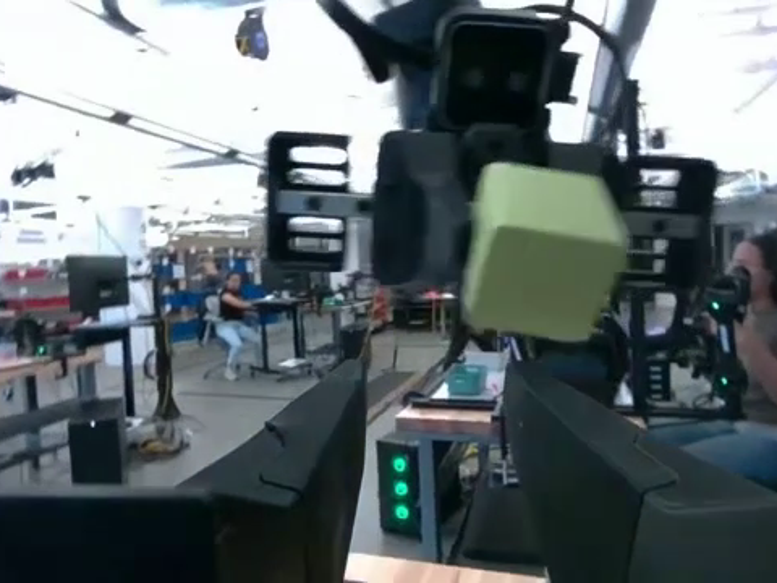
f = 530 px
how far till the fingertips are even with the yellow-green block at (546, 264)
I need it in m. Roughly 0.017 m ahead of the tips.
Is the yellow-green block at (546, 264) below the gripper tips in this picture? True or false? False.
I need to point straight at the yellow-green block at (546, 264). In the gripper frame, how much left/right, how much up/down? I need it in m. It's 0.023 m to the right and 0.022 m up.
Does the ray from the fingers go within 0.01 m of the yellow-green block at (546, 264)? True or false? false
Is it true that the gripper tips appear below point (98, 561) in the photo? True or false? False.
